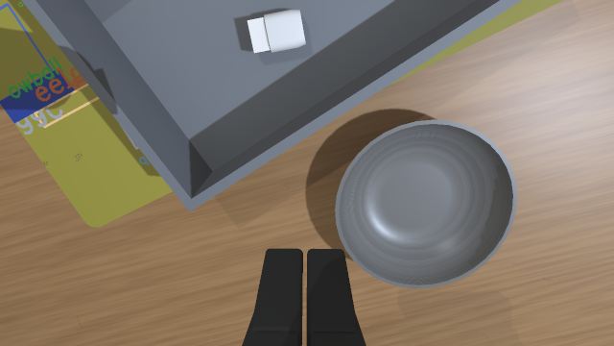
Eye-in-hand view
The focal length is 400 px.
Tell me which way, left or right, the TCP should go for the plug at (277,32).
left
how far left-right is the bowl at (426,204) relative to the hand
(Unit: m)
0.101 m to the right
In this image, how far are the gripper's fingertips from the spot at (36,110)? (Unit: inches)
12.5 in
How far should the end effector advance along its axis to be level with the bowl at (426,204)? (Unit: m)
0.226 m
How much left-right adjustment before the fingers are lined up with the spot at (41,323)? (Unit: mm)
252 mm to the left
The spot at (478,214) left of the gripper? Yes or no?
no
